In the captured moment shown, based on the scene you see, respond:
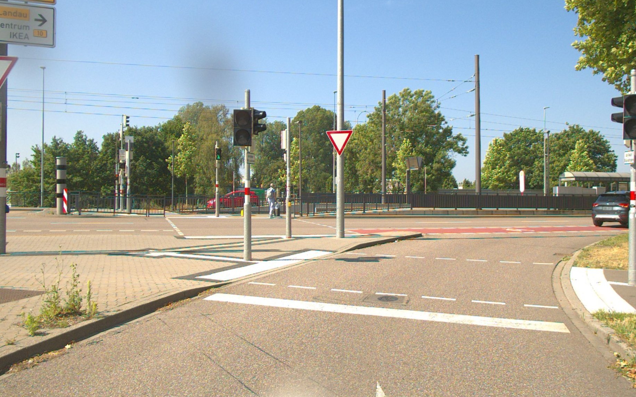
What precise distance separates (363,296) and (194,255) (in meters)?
5.62

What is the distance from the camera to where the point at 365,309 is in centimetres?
733

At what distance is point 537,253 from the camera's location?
14142mm

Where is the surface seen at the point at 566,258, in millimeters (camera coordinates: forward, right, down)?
(13255, 5832, 1341)

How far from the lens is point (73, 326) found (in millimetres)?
5769

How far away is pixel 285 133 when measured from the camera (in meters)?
17.4

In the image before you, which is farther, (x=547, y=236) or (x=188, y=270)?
(x=547, y=236)

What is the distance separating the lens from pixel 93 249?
13.8 metres

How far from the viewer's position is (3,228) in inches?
732

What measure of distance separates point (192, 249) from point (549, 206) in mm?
26548

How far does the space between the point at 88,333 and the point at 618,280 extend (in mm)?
8648

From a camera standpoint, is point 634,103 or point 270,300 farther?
point 634,103

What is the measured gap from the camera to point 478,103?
32.7 meters

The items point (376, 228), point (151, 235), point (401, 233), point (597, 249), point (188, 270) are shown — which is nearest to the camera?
point (188, 270)

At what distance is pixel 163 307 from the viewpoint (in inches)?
285

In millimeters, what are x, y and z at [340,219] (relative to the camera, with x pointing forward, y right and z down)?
(26405, 1059, 949)

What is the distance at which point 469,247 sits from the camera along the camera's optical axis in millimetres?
15292

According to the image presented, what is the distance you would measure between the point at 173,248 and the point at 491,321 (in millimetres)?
9298

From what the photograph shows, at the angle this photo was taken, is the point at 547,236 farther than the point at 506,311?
Yes

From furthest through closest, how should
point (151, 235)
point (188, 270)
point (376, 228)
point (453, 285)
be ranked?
point (376, 228) → point (151, 235) → point (188, 270) → point (453, 285)

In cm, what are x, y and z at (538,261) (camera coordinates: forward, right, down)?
(1265, 494, 134)

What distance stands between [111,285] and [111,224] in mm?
14059

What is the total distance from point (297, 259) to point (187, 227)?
8959 millimetres
